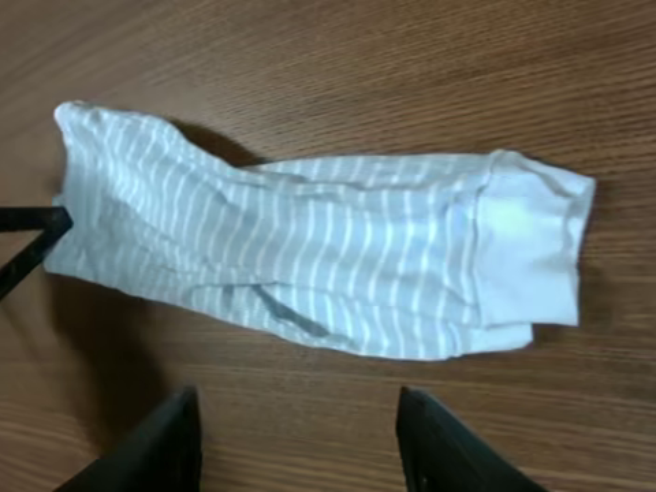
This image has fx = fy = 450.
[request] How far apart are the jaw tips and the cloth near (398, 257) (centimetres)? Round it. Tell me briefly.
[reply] I estimate 12 centimeters.
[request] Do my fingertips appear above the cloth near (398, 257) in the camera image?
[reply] No.
